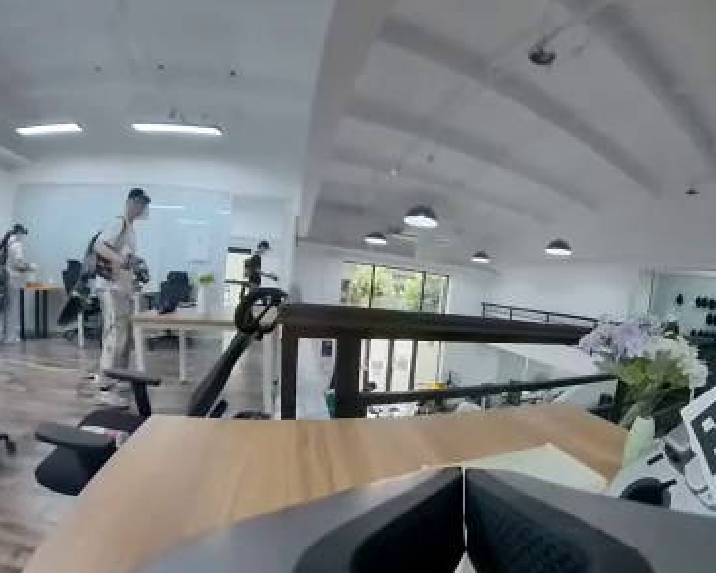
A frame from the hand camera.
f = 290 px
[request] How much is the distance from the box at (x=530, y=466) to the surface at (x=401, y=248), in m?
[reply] Roughly 6.53 meters
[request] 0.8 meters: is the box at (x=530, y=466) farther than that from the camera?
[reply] Nope
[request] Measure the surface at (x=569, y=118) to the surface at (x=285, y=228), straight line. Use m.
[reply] Roughly 4.60 meters
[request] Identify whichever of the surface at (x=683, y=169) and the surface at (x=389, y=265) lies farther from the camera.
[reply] The surface at (x=389, y=265)
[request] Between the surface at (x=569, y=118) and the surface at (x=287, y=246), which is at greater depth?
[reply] The surface at (x=287, y=246)
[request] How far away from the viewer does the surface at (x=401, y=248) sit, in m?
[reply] Roughly 6.73 meters
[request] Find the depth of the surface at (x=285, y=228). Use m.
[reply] Roughly 5.12 meters
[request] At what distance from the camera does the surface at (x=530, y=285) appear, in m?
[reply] Roughly 6.22 meters
